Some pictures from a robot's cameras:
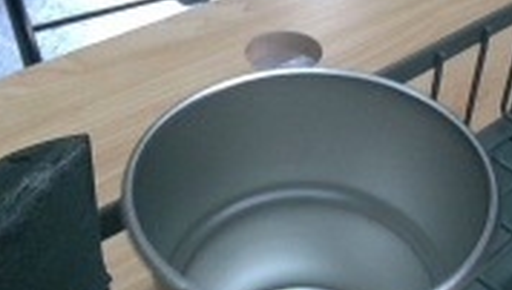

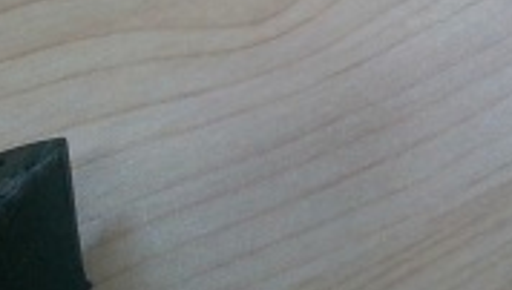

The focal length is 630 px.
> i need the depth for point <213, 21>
Point <213, 21> is at a depth of 12.0 centimeters.
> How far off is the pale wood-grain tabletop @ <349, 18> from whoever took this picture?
The pale wood-grain tabletop @ <349, 18> sits 11.9 centimeters from the camera.
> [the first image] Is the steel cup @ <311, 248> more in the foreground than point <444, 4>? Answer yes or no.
yes
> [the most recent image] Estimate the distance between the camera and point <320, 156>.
Point <320, 156> is at a depth of 10.7 centimeters.
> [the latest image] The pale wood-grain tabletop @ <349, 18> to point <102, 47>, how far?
The 3D distance between the pale wood-grain tabletop @ <349, 18> and point <102, 47> comes to 4.7 centimeters.
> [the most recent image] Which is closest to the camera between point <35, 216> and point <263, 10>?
In the depth comparison of point <35, 216> and point <263, 10>, the closer one is point <35, 216>.
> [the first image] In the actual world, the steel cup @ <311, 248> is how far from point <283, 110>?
The estimated distance from point <283, 110> to the steel cup @ <311, 248> is 4.9 centimeters.
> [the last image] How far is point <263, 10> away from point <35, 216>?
Going straight from point <263, 10> to point <35, 216> covers 6.1 centimeters.
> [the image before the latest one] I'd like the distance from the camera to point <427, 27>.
Measured from the camera, point <427, 27> is 42.2 centimeters away.
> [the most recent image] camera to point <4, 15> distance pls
In camera coordinates, point <4, 15> has a depth of 12.4 centimeters.
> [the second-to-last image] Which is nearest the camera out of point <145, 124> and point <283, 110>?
Of point <145, 124> and point <283, 110>, the lower depth value goes to point <283, 110>.
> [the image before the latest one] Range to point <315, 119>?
The camera depth at point <315, 119> is 16.8 centimeters.
